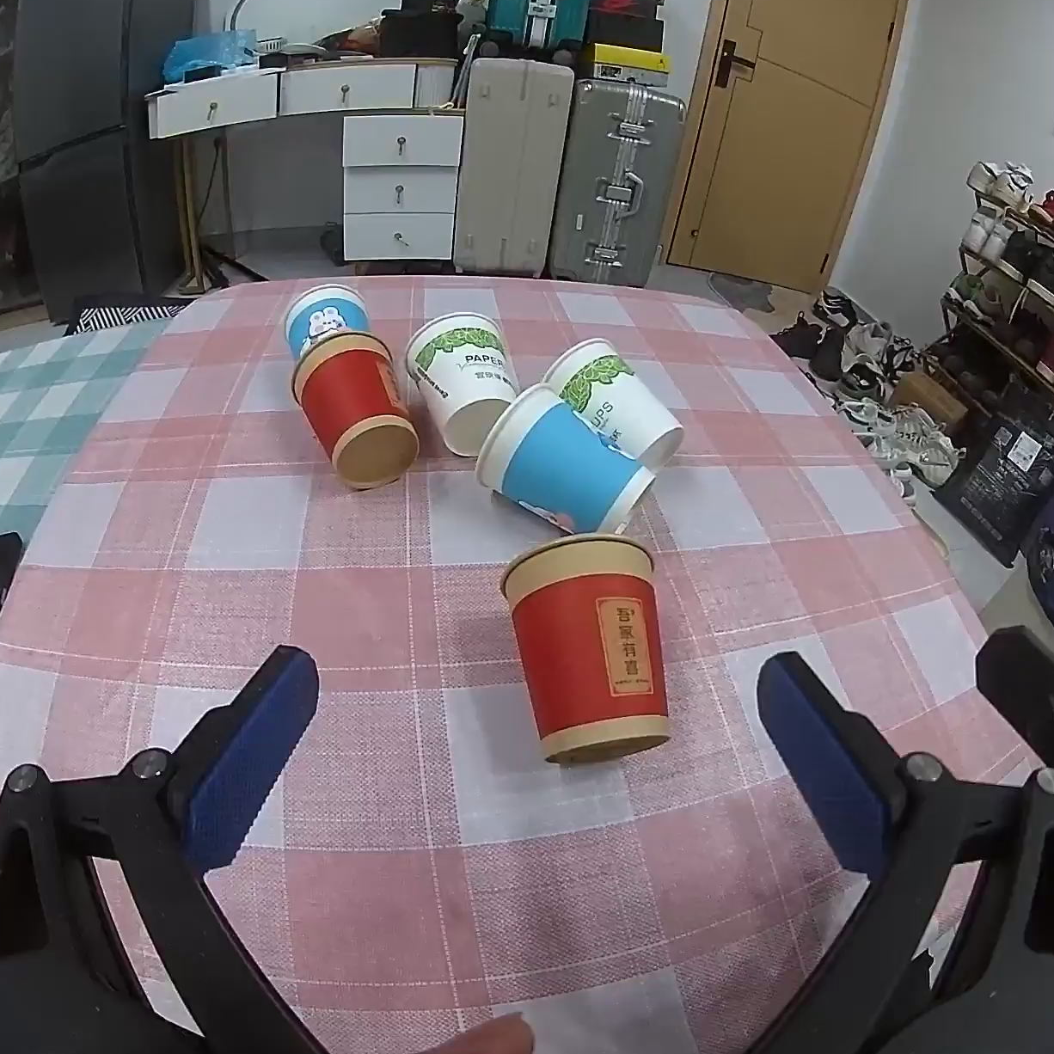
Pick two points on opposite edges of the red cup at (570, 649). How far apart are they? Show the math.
Actual span ≈ 5.8 cm
Edge pixels: (521, 660), (659, 632)
Span in pixels = √((659 - 521)² + (660 - 632)²) = 141 px
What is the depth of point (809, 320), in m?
2.025
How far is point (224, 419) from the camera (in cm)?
34.6
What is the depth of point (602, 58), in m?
1.195
